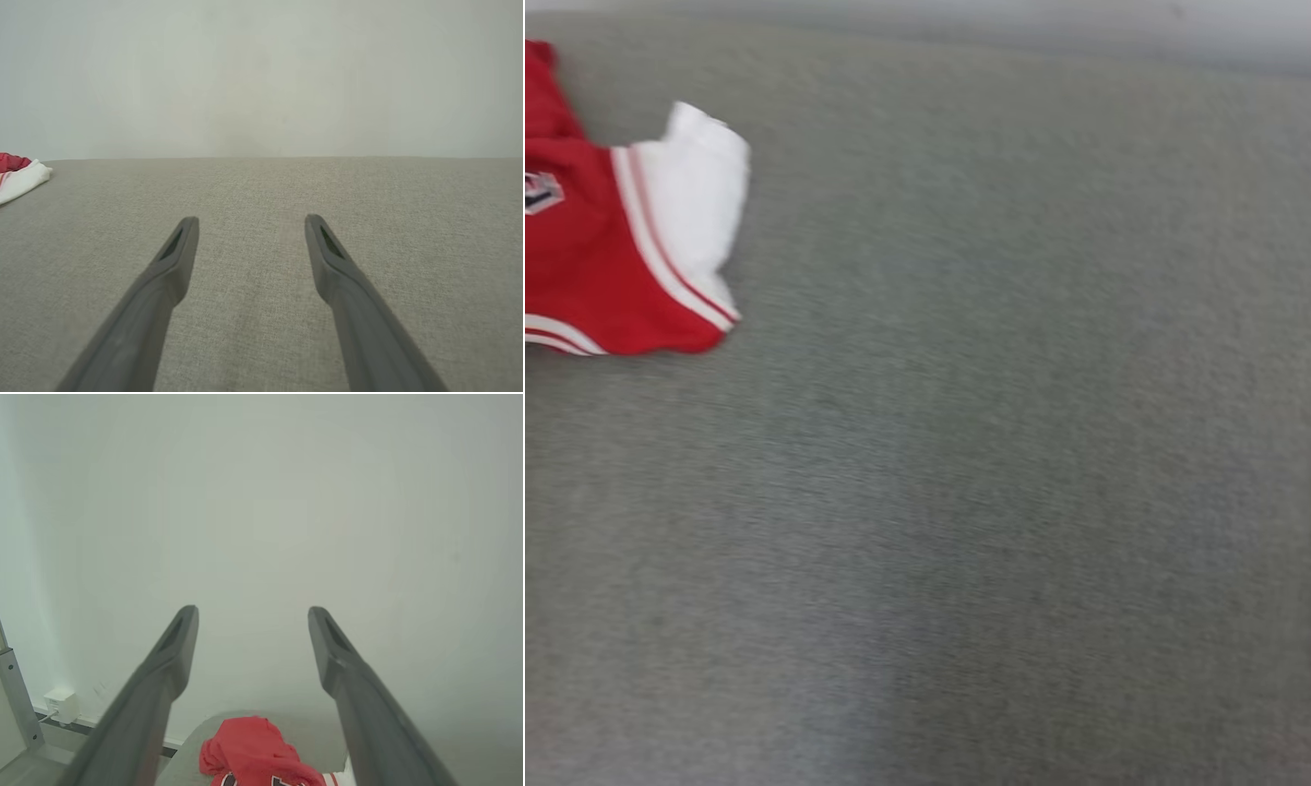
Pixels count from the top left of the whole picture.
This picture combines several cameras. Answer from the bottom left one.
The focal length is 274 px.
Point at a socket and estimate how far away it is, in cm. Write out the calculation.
Pixel: (63, 707)
Edge pixels: (57, 687), (67, 724)
Apparent size = √((67 - 57)² + (724 - 687)²) = 38 px
True size ≈ 12.1 cm
Distance = focal length · true size / apparent size = 274 · 12.1 / 38 = 87.2 cm
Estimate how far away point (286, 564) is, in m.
0.555
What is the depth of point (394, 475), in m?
0.460
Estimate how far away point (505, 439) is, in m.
0.399
